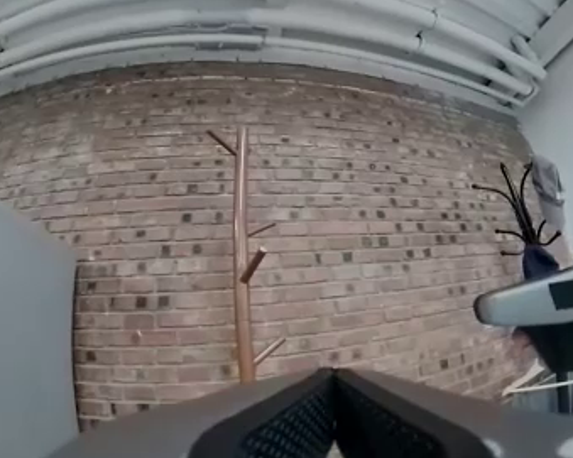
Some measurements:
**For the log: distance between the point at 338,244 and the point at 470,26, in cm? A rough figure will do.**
Close to 183 cm.

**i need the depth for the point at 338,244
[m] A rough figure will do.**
It's 0.94 m away.

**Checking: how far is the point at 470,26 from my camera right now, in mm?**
1219 mm from the camera.

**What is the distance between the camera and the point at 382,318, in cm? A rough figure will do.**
84 cm, roughly.

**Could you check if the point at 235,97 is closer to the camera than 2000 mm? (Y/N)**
Y

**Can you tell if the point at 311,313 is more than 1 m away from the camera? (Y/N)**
N

